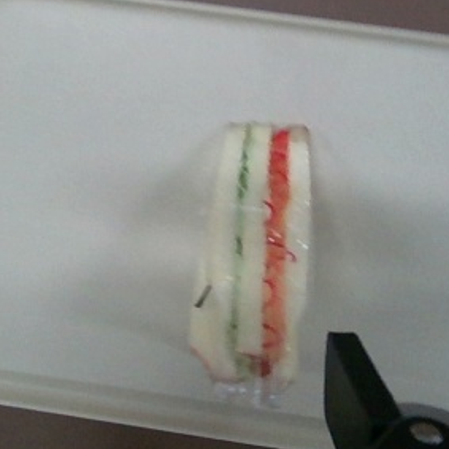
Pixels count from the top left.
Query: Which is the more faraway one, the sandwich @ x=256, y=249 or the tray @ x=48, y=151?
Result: tray
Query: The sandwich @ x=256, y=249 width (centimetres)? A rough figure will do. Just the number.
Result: 6
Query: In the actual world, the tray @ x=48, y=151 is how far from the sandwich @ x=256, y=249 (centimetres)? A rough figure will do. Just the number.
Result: 14
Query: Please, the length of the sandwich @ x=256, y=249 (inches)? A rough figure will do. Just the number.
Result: 6
